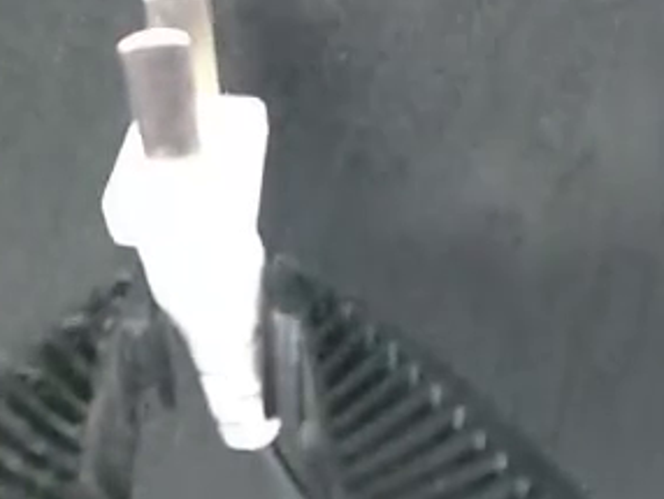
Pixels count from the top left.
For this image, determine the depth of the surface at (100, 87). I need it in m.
0.131 metres.
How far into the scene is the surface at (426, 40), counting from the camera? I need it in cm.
13.2 centimetres.
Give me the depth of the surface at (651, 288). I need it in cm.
15.1 centimetres.
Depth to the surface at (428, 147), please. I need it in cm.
13.9 centimetres.
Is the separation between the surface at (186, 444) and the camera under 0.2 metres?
Yes.
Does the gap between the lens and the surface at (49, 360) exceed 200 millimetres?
No.
